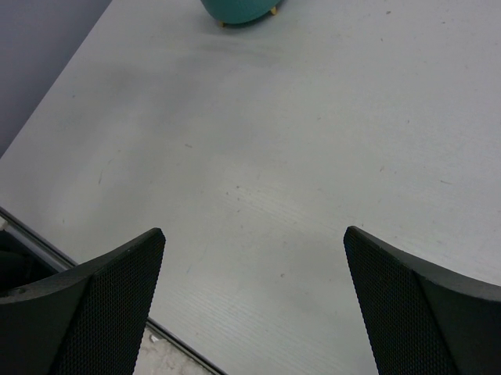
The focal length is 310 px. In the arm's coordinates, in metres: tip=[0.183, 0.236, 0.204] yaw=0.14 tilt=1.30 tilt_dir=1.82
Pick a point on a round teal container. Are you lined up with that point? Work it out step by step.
Round teal container: pixel (230, 12)
Where the gripper would land if lowered vertically: (319, 279)
Error right in the image ≈ -0.094 m
Error up in the image ≈ 0.383 m
Image right, in the arm's axes = (cos(yaw), sin(yaw)) = (cos(0.14), sin(0.14)) = (0.990, 0.140)
Image up, in the arm's axes = (-sin(yaw), cos(yaw)) = (-0.140, 0.990)
Move = error right × image right + error up × image up = -0.094 × (0.990, 0.140) + 0.383 × (-0.140, 0.990) = (-0.147, 0.366) m
New position = tip + move = (0.183, 0.236) + (-0.147, 0.366) = (0.036, 0.602) m
Length of the move = √((-0.147)² + 0.366²) = 0.394 m
Lined up (within 0.02 m)? 0.394 ≥ 0.02, so no
